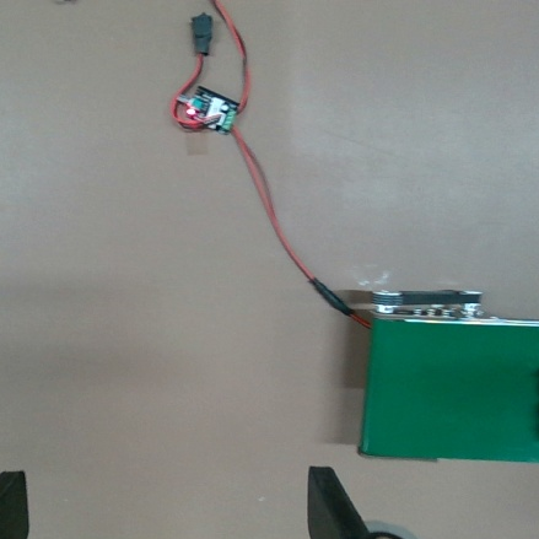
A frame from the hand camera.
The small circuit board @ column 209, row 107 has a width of 0.032 m.
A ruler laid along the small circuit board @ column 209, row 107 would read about 0.060 m.
